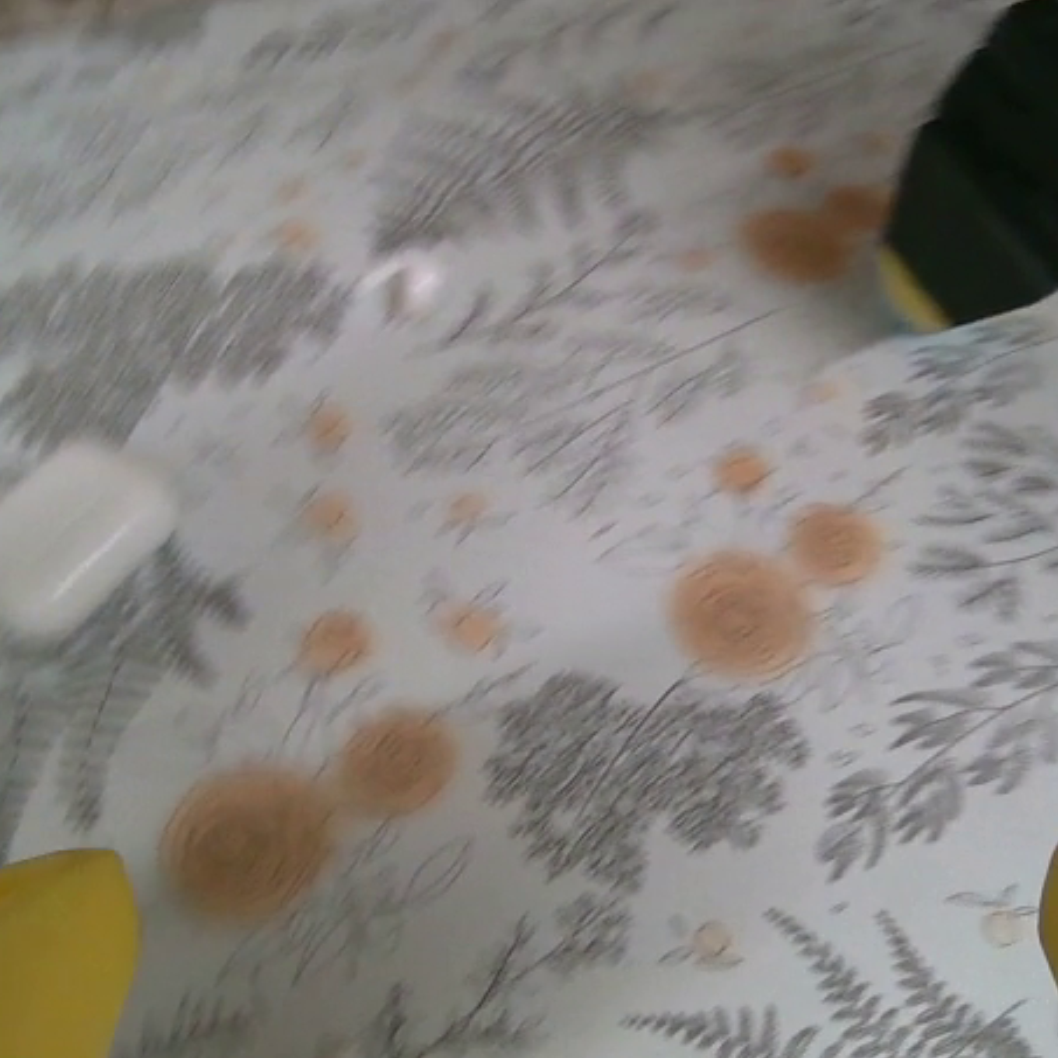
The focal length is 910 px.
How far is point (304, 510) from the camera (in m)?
0.28
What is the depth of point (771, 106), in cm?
41.5
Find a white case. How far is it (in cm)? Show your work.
Location: (57, 540)
Edges: (12, 488), (111, 591)
Span in the image = sqrt((111 - 12)**2 + (591 - 488)**2) = 143 px
True span ~ 4.1 cm
Depth = focal length * true span / span in the image = 910 * 4.1 / 143 = 26.1 cm
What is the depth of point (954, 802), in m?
0.24
